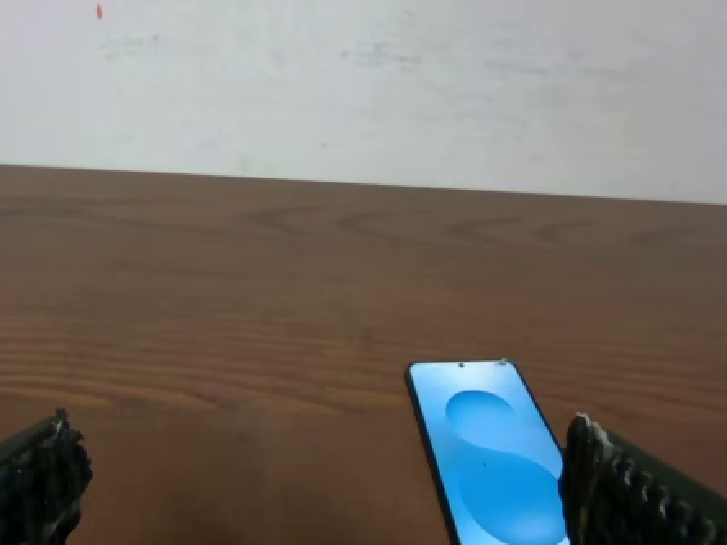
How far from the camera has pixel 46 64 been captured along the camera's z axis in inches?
20.72

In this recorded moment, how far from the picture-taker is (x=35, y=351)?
337 mm

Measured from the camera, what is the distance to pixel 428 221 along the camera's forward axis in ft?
1.82

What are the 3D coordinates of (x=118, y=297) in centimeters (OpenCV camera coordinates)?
(-18.7, 1.9, 39.5)

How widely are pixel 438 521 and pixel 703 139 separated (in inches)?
22.98

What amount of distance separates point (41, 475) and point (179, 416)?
0.773 ft

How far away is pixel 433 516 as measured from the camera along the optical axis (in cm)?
27.4

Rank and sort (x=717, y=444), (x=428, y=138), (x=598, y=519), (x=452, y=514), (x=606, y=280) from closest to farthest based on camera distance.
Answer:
(x=598, y=519) < (x=452, y=514) < (x=717, y=444) < (x=606, y=280) < (x=428, y=138)

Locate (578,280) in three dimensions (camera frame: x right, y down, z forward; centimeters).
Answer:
(19.0, 0.7, 48.3)

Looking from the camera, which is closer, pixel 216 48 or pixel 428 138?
pixel 216 48

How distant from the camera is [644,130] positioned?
62.5 centimetres

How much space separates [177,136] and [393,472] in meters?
0.45

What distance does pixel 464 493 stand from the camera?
27.9 cm

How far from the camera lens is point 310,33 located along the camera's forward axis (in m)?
0.54

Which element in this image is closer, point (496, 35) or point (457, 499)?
point (457, 499)

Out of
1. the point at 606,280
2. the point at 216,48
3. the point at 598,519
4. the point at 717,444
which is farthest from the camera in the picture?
the point at 216,48

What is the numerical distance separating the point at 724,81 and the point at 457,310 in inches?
17.33

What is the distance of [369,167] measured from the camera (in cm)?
61.9

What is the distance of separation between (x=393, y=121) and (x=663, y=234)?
31.3 cm

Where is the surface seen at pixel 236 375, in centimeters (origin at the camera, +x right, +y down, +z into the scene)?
(-8.2, 6.7, 34.0)

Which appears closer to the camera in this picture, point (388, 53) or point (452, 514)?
point (452, 514)

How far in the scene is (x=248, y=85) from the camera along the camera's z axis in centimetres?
55.7

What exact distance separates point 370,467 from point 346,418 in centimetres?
3.6
